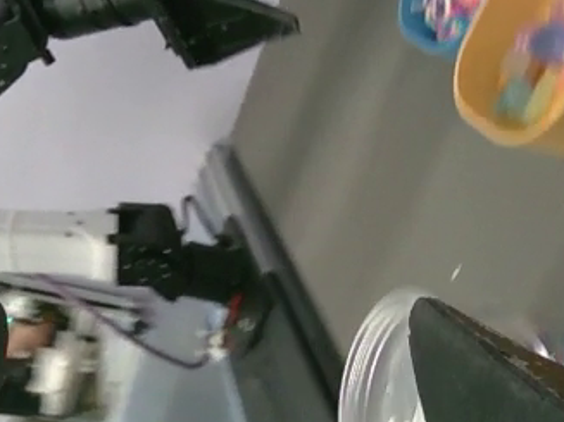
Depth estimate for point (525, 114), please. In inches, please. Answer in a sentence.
From where the picture was taken, point (525, 114) is about 14.6 inches away.
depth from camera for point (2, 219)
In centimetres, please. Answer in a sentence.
In camera coordinates, point (2, 219) has a depth of 64.9 centimetres.
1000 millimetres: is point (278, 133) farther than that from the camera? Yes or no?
no
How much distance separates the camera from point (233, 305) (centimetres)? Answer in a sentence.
Point (233, 305) is at a depth of 72.1 centimetres.
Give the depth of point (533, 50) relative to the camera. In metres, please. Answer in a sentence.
From the lens, point (533, 50) is about 0.382 metres away.
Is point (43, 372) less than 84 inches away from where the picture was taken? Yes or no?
yes
